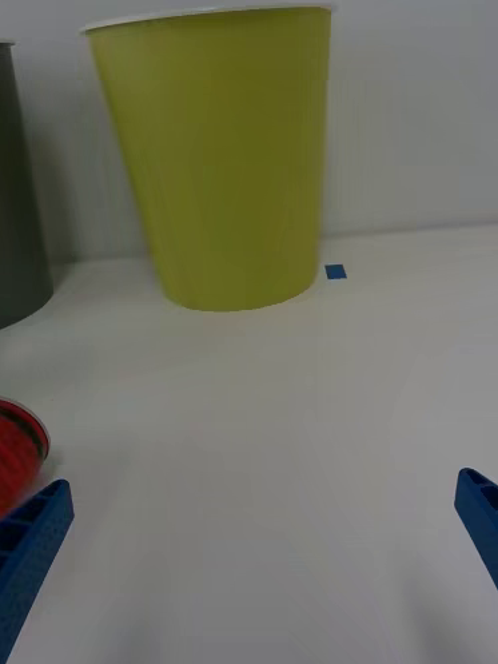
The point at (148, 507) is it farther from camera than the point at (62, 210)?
No
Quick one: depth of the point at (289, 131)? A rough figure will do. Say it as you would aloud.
Forty-one centimetres
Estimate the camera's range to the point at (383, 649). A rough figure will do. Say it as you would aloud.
Twenty centimetres
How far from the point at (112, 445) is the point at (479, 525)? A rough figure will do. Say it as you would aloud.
Twenty-four centimetres
